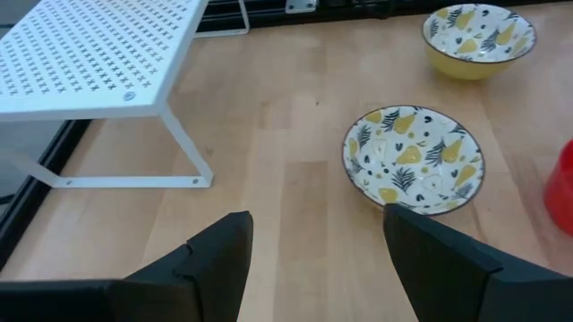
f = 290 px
### If the wrist turned the camera toward the whitish pear-and-leaf patterned bowl seen at [413, 157], would it be turning left or right?
Right.

### Which edge of the photo, right or left, is the whitish pear-and-leaf patterned bowl seen at [413, 157] nearer to?
Right.

